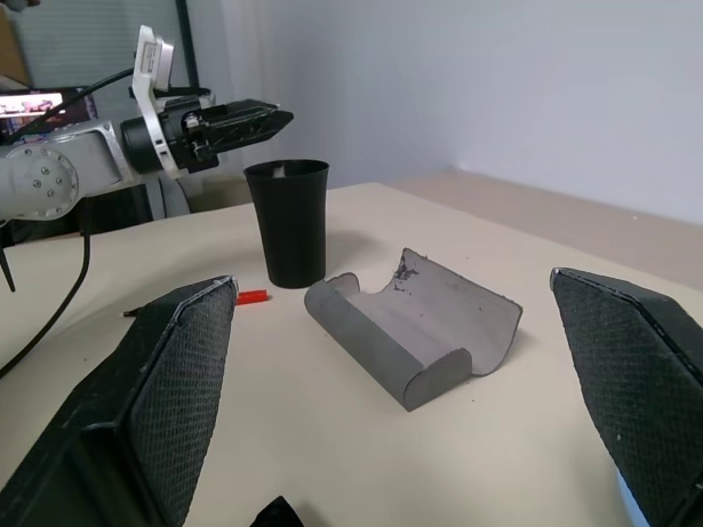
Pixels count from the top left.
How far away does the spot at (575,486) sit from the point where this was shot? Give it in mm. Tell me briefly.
Looking through the camera, the spot at (575,486) is about 232mm away.
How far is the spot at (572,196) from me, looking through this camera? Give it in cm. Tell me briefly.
Measured from the camera, the spot at (572,196) is 69.7cm away.
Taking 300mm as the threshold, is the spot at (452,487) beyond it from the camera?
nope
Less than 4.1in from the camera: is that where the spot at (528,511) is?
nope
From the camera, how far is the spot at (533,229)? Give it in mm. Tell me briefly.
The camera sees the spot at (533,229) at a depth of 593mm.
